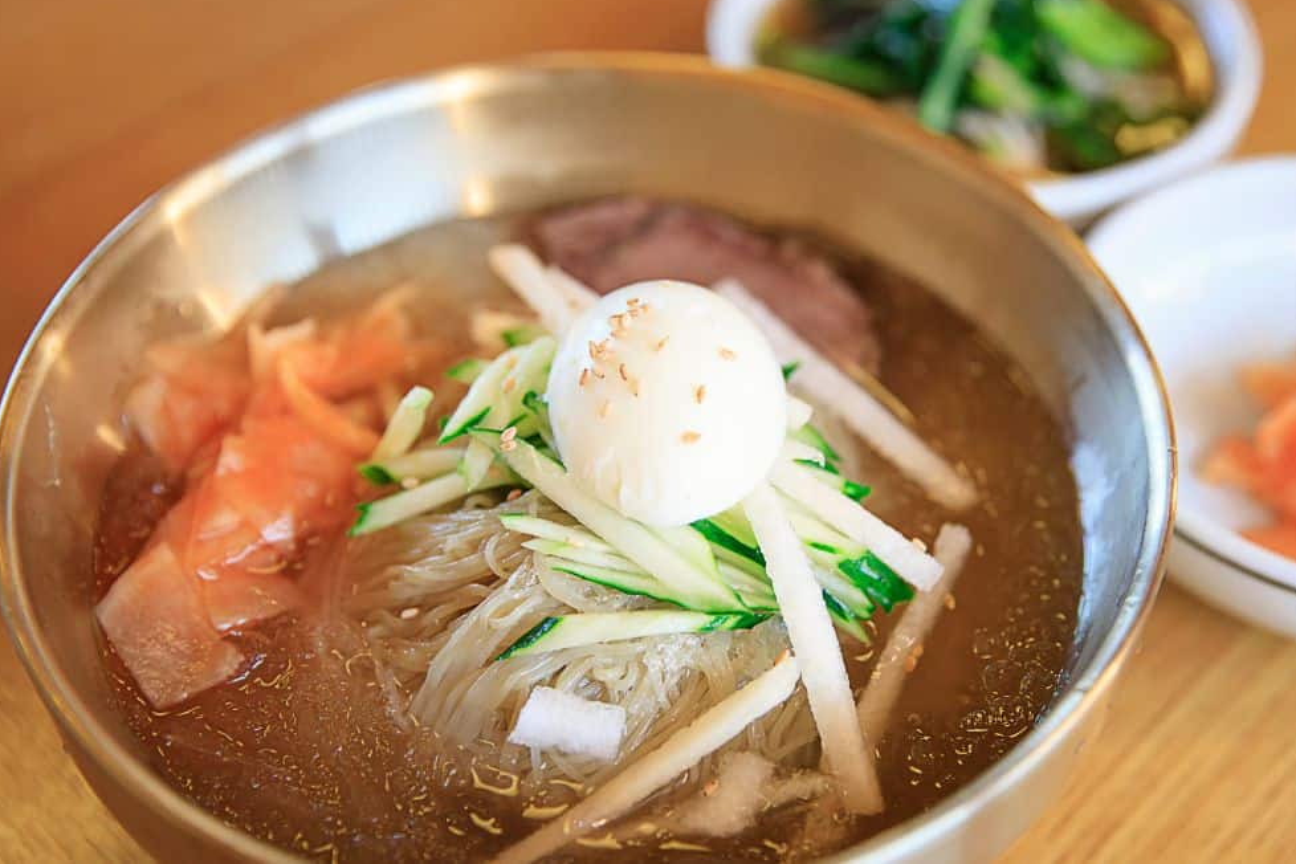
Q1. Would you say point x=611, y=512 lies more than 19 centimeters from where the camera is? Return JSON.
A1. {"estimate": true}

Q2. Answer this for the image: the halved boiled egg closer to the camera than the sliced beef? Return JSON.
A2. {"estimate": true}

Q3. What's the as-the-crow-flies distance from the sliced beef at x=705, y=261 to point x=1284, y=665? (in centimetres) Return JSON.
A3. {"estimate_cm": 13.4}

Q4. Estimate depth: the sliced white radish at x=815, y=651. (in centimetres) Return JSON.
A4. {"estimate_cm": 32.7}

Q5. is the camera less than 79 centimeters away from point x=227, y=606
Return JSON.
A5. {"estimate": true}

